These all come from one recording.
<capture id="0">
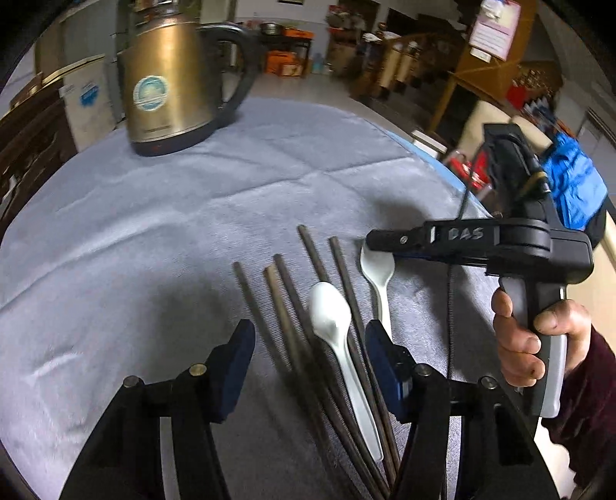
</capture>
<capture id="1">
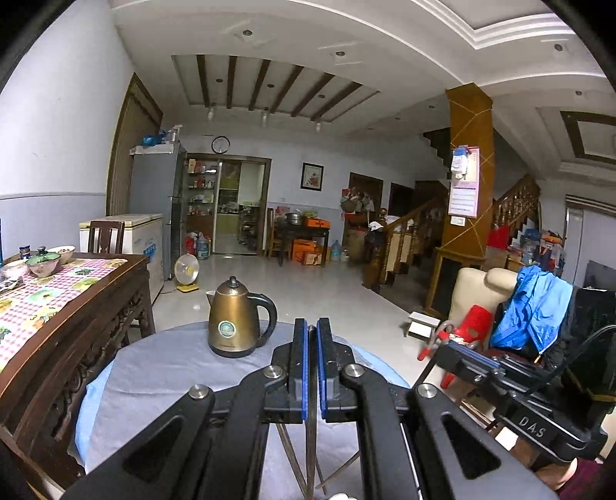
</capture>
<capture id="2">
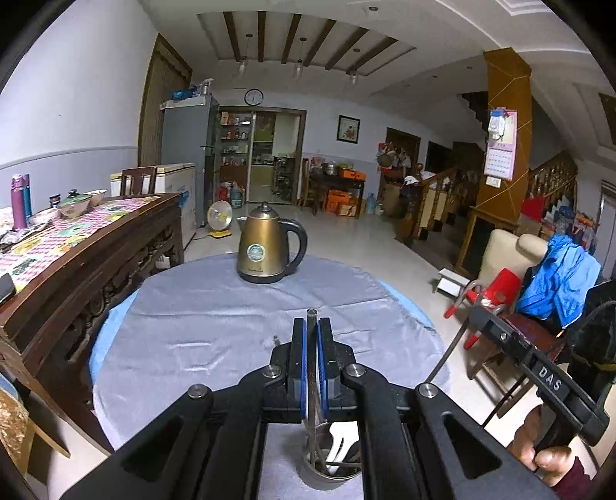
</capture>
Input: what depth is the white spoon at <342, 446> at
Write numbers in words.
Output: twenty-two centimetres
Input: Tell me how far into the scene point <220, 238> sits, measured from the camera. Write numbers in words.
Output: two hundred sixty-four centimetres
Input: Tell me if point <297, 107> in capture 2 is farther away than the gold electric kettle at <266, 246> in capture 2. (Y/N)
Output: Y
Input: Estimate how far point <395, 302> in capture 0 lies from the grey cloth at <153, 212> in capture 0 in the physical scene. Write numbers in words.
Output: twenty-five centimetres
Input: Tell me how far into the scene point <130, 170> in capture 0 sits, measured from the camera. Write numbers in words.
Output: twenty-four centimetres
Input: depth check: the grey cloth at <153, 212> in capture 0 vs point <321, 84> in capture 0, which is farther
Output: point <321, 84> in capture 0
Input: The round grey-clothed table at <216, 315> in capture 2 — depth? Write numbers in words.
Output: fifty-four centimetres
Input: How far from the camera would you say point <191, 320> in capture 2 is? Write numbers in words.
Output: fifty centimetres
